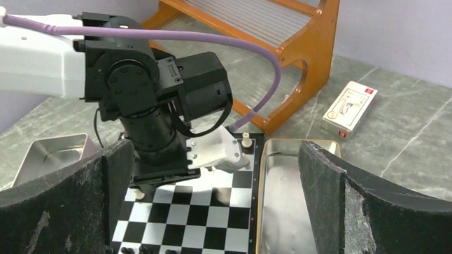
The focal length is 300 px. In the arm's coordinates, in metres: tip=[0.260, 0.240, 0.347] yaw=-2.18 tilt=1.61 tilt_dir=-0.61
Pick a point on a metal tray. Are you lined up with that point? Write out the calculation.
Metal tray: at (285, 250)
Going straight down, the gripper lands: below the image
Offset right in the image ≈ 0.042 m
Offset up in the image ≈ 0.057 m
Image right, in the arm's axes = (cos(yaw), sin(yaw)) = (cos(-2.18), sin(-2.18)) = (-0.572, -0.820)
Image up, in the arm's axes = (-sin(yaw), cos(yaw)) = (0.820, -0.572)
Move = offset right × image right + offset up × image up = 0.042 × (-0.572, -0.820) + 0.057 × (0.820, -0.572) = (0.023, -0.067) m
New position = tip + move = (0.260, 0.240) + (0.023, -0.067) = (0.283, 0.173) m
Length of the move = √(0.023² + (-0.067)²) = 0.071 m
Lined up (within 0.02 m)? 0.071 ≥ 0.02, so no
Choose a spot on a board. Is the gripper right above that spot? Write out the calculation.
Board: at (193, 220)
Going straight down, the gripper lands: below the image
Offset right in the image ≈ -0.092 m
Offset up in the image ≈ 0.102 m
Image right, in the arm's axes = (cos(yaw), sin(yaw)) = (cos(-2.18), sin(-2.18)) = (-0.572, -0.820)
Image up, in the arm's axes = (-sin(yaw), cos(yaw)) = (0.820, -0.572)
Move = offset right × image right + offset up × image up = -0.092 × (-0.572, -0.820) + 0.102 × (0.820, -0.572) = (0.136, 0.017) m
New position = tip + move = (0.260, 0.240) + (0.136, 0.017) = (0.396, 0.257) m
Length of the move = √(0.136² + 0.017²) = 0.137 m
Lined up (within 0.02 m)? 0.137 ≥ 0.02, so no
